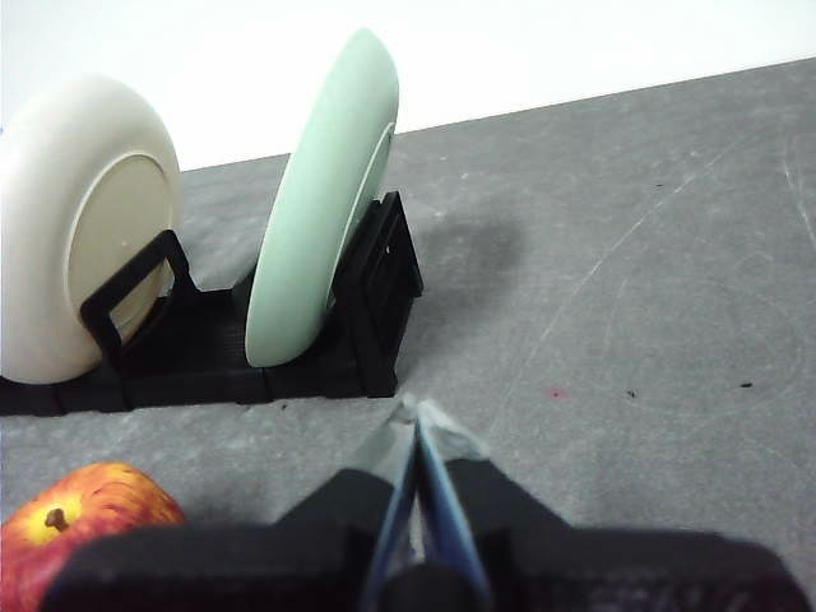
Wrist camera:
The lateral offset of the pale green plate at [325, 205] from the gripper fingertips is 0.04 m left.
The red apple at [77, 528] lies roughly 0.15 m from the fingertips.
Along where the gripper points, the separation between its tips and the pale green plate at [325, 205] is 0.14 m.
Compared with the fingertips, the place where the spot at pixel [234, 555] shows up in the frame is lower.
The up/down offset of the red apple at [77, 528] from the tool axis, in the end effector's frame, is 0.08 m down.
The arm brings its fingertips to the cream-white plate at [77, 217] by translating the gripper 0.18 m left, 0.00 m up and 0.19 m forward.
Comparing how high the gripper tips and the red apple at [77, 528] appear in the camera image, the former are higher.
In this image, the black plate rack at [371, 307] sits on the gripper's left.
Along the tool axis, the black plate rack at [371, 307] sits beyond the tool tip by 0.18 m.
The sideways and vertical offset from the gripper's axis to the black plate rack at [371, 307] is 0.02 m left and 0.04 m down.
